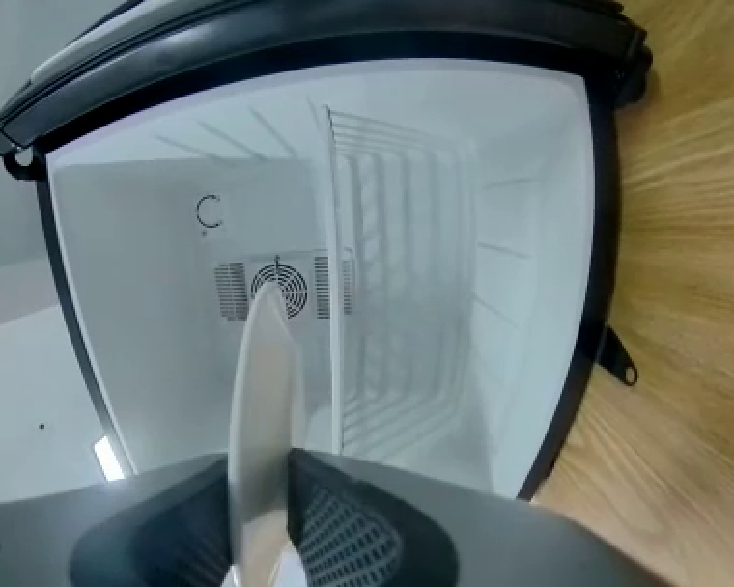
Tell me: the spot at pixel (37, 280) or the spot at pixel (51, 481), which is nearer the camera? spot at pixel (37, 280)
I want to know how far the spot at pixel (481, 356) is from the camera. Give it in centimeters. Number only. 33.3
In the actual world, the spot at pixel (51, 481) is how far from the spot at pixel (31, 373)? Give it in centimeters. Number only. 104.4
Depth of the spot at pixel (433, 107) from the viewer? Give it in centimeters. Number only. 20.8
